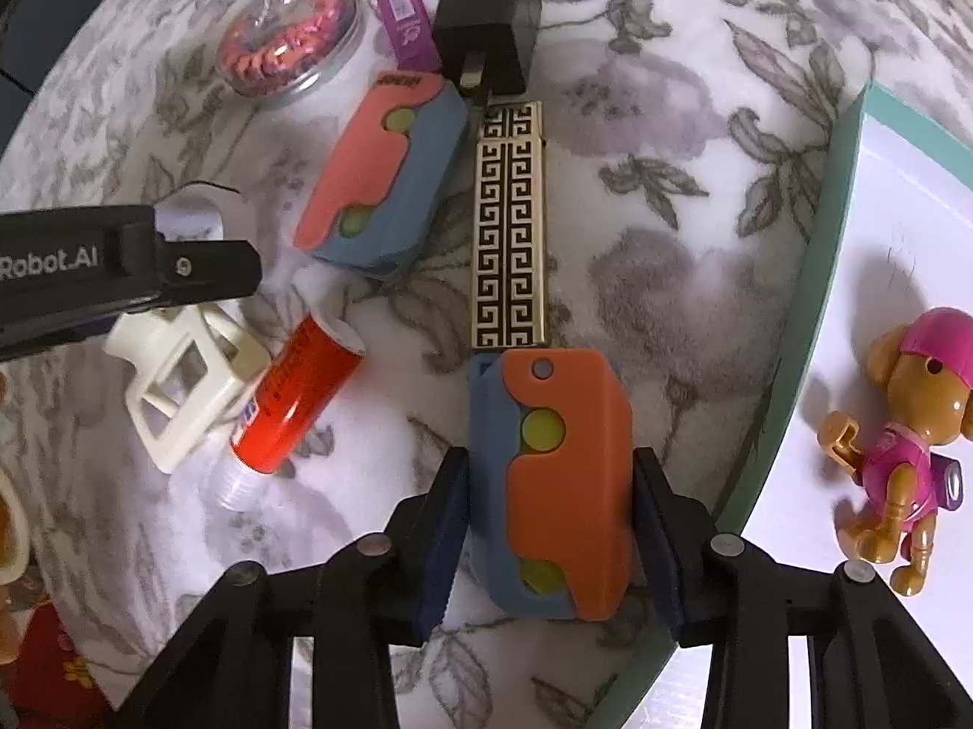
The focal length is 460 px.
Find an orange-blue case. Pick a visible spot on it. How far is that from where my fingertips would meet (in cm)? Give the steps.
Where the fingertips would meet: at (548, 465), depth ≈ 12.9 cm
Orange-blue case: at (560, 485), depth ≈ 10.1 cm
Ahead = object depth - fingertip depth = 10.1 - 12.9 = -2.8 cm
Right of the fingertips ≈ 0.2 cm
Down from the fingertips ≈ -0.3 cm
Distance = √(ahead² + right² + down²) = √((-2.8)² + 0.2² + (-0.3)²) = 2.8 cm
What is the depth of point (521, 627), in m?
0.119
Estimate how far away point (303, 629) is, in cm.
6.3
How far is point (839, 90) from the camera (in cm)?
14.0
